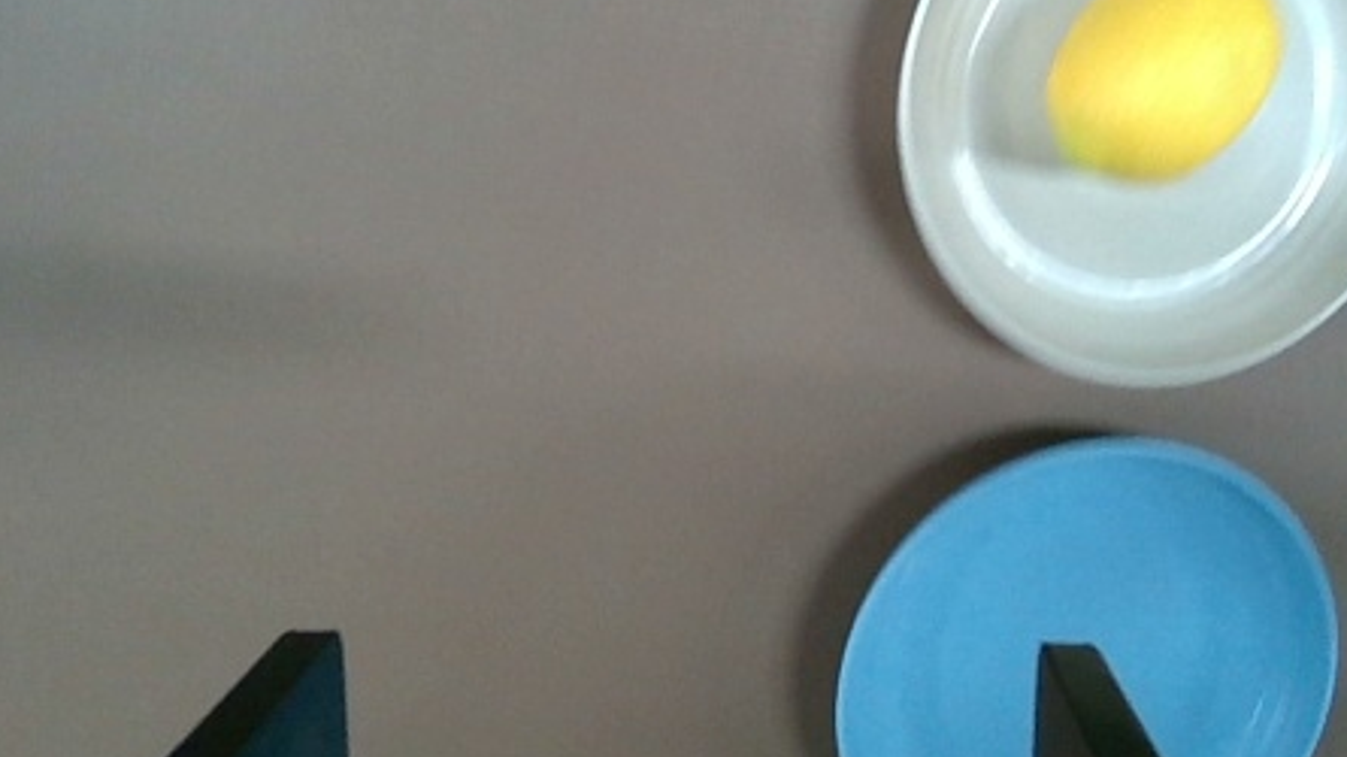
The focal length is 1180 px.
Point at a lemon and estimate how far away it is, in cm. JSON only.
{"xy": [1163, 68], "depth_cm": 35.8}
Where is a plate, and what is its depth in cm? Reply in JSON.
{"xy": [1185, 280], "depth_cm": 42.6}
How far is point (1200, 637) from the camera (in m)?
0.457
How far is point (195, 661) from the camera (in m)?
0.414
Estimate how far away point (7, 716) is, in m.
0.408
